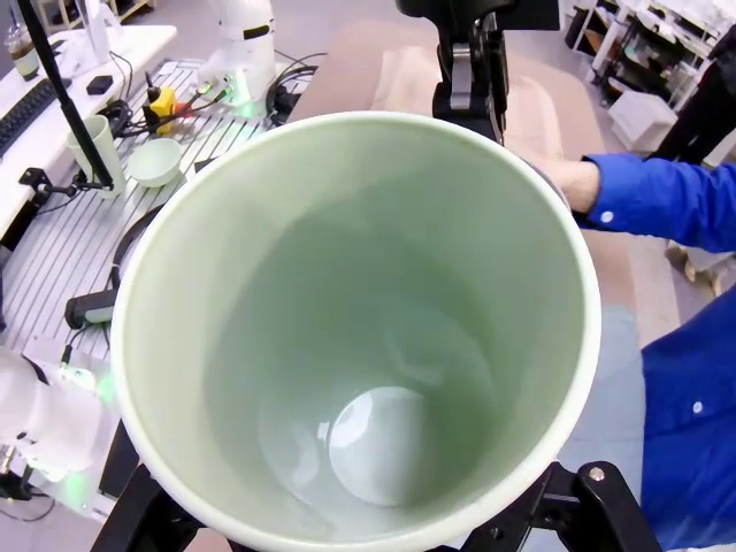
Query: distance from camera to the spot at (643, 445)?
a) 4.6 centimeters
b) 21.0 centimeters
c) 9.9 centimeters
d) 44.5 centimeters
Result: d
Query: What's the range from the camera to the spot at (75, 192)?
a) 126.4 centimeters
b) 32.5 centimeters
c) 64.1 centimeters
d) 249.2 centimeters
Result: c
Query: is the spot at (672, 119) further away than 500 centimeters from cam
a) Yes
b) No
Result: b
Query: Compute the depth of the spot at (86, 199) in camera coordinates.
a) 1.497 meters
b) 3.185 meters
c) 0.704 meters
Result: c
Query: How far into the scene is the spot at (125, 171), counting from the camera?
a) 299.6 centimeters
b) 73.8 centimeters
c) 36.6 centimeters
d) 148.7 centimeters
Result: b
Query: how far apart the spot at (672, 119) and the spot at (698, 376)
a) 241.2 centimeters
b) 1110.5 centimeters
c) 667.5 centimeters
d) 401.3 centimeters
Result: a
